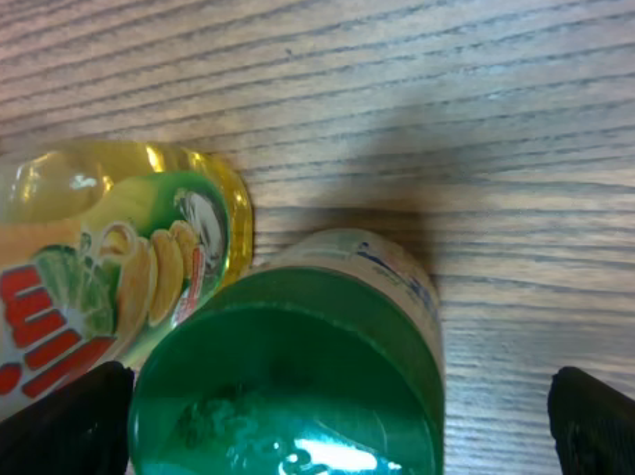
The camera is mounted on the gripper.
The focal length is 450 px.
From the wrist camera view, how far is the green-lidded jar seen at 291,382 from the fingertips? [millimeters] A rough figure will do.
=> 19
